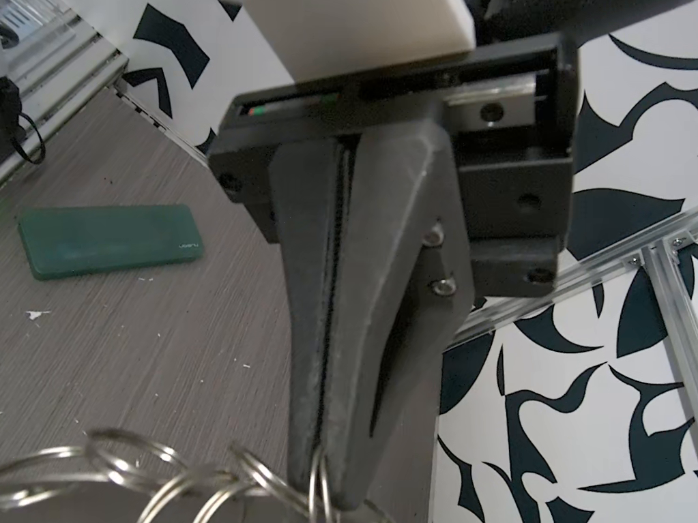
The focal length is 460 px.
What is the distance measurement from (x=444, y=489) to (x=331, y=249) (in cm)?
76.0

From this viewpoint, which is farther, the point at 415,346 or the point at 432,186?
the point at 415,346

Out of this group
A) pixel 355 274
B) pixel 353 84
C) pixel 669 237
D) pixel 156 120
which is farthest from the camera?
pixel 156 120

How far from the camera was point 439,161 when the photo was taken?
0.359 feet

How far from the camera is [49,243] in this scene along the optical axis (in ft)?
1.598

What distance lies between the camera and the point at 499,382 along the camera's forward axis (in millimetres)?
804

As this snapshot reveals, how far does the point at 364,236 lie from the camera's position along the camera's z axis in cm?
10.7

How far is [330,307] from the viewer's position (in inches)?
4.20

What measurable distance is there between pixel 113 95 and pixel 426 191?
0.680m

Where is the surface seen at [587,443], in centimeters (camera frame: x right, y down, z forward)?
(33.1, 24.0, 62.3)

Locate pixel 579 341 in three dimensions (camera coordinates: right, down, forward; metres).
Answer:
(0.366, 0.124, 0.730)

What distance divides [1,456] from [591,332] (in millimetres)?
770

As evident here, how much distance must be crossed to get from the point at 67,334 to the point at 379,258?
19.22 inches

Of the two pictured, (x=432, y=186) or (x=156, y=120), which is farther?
(x=156, y=120)

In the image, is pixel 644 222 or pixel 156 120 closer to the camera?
pixel 644 222

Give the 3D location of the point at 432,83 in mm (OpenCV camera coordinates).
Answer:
(22, -43, 125)

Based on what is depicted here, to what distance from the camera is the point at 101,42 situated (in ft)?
2.249

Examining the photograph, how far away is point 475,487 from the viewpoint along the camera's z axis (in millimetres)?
713

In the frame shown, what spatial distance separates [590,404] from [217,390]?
20.67 inches

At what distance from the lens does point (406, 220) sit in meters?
0.105

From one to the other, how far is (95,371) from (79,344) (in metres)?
0.033

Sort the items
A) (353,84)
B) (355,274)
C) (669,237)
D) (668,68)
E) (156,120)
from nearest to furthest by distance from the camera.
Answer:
(355,274)
(353,84)
(668,68)
(669,237)
(156,120)

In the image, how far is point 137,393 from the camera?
0.495m
